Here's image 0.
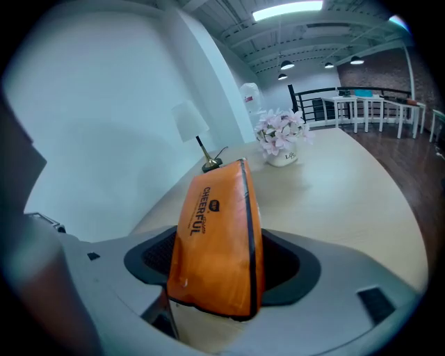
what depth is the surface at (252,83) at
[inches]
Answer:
46.5
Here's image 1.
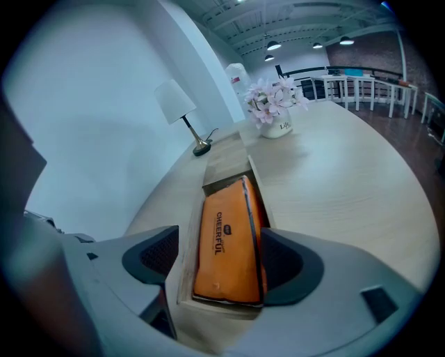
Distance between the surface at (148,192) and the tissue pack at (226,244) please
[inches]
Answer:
23.3
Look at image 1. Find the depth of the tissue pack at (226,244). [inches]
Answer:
3.9
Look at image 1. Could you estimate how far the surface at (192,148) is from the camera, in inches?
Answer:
27.6
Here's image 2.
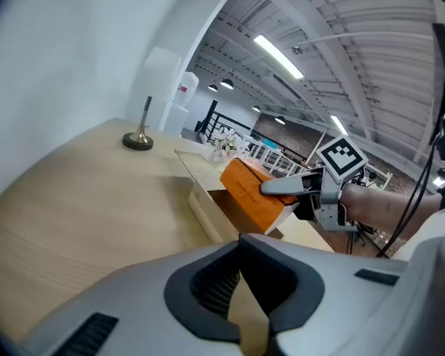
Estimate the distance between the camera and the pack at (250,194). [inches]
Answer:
9.7
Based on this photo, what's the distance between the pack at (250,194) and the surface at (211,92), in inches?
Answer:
226.0
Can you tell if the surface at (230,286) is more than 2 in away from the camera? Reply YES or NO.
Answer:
YES
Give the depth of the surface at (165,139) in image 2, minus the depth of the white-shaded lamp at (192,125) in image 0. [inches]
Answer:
9.3
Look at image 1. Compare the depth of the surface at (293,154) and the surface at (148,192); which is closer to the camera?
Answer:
surface at (293,154)
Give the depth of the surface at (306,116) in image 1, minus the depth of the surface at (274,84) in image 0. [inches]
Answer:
-119.5
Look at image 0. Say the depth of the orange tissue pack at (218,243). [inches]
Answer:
3.2
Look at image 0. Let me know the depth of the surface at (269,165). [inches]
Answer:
16.0
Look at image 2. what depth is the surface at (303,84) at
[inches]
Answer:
108.5
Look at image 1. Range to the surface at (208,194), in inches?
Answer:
8.5
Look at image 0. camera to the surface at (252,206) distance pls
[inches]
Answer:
3.7
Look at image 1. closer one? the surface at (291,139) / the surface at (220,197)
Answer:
surface at (220,197)
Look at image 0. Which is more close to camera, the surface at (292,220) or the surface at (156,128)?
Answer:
surface at (292,220)
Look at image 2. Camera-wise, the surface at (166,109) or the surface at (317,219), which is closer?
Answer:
surface at (317,219)
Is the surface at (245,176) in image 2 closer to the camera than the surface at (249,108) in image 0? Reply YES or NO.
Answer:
YES
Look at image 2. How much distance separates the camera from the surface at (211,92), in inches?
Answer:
187.6
